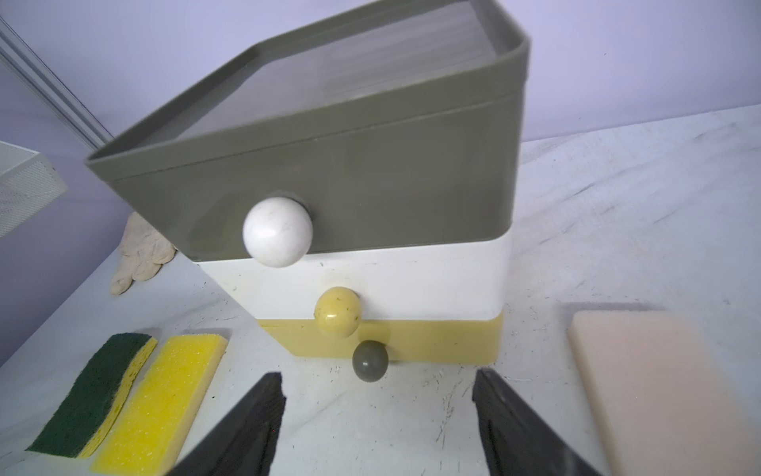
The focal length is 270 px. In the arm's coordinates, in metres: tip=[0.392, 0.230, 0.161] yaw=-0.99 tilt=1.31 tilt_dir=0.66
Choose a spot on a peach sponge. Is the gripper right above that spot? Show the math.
Peach sponge: pixel (659, 391)
Spot straight below the gripper: (433, 465)
Offset right in the picture: about 0.154 m
Offset up in the picture: about 0.029 m
Picture right, in the arm's axes = (cos(yaw), sin(yaw)) = (cos(-0.99), sin(-0.99)) = (0.549, -0.836)
Picture up, in the arm's axes = (-sin(yaw), cos(yaw)) = (0.836, 0.549)
Move = offset right * picture right + offset up * picture up = 0.154 * (0.549, -0.836) + 0.029 * (0.836, 0.549) = (0.109, -0.113) m
Goal = tip + move = (0.392, 0.230) + (0.109, -0.113) = (0.501, 0.117) m
Distance to move = sqrt(0.109^2 + (-0.113)^2) = 0.157 m
Lined up (within 0.02 m)? 0.157 >= 0.02, so no
